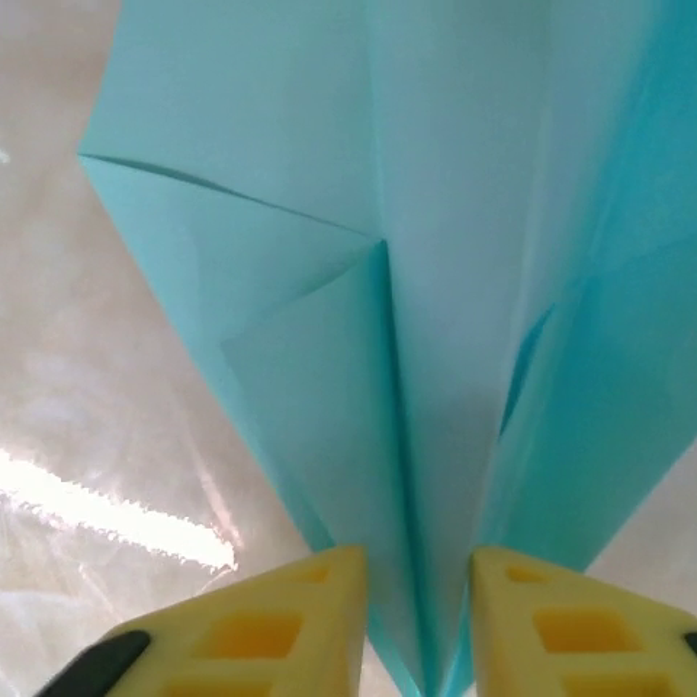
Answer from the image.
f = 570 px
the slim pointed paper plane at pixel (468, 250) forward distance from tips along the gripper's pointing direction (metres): 0.03
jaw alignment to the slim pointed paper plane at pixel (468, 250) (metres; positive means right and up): 0.01, 0.05
